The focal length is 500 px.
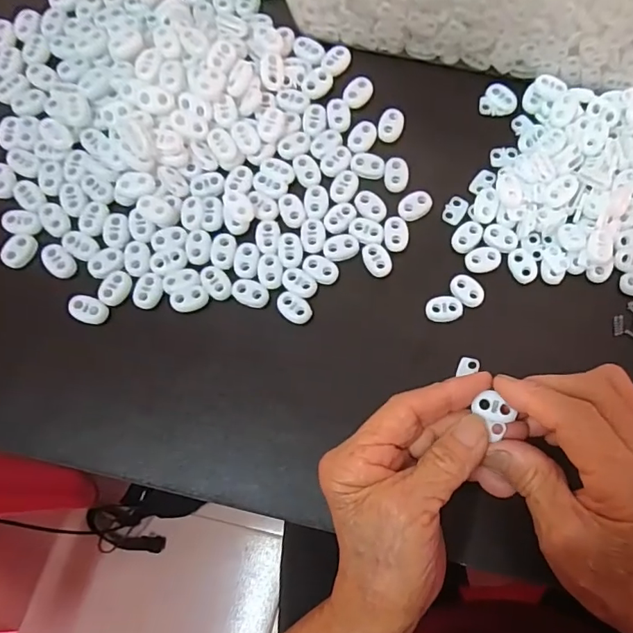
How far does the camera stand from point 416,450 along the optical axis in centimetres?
23.1

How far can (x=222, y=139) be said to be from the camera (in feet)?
1.185

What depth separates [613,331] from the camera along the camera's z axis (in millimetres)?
289

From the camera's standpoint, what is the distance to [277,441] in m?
0.292

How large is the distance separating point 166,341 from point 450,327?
0.174m

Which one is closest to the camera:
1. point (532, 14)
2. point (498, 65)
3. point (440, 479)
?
point (440, 479)

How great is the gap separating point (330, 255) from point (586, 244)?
0.521ft

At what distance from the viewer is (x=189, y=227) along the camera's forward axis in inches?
13.70

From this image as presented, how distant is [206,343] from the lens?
32.3cm

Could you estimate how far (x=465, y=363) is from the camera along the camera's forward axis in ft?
0.965

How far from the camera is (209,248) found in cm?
34.1

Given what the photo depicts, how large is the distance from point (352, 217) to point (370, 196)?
1.9cm

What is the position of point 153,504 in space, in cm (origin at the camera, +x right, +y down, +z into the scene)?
(-32.3, 39.2, 102.8)

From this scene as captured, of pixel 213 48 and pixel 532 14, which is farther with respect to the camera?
pixel 213 48

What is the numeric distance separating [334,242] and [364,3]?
0.476ft

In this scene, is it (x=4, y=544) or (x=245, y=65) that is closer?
(x=245, y=65)

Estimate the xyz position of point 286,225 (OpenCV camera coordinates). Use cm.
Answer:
(-1.4, -5.2, 34.1)

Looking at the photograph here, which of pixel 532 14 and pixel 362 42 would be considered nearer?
pixel 532 14

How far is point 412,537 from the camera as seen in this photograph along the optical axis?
19.3cm

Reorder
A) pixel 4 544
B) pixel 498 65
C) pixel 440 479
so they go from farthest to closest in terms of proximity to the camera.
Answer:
pixel 4 544 → pixel 498 65 → pixel 440 479

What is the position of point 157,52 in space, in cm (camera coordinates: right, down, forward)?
(-9.3, -15.9, 38.2)

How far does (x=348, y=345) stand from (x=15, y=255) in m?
0.211

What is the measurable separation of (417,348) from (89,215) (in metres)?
0.221
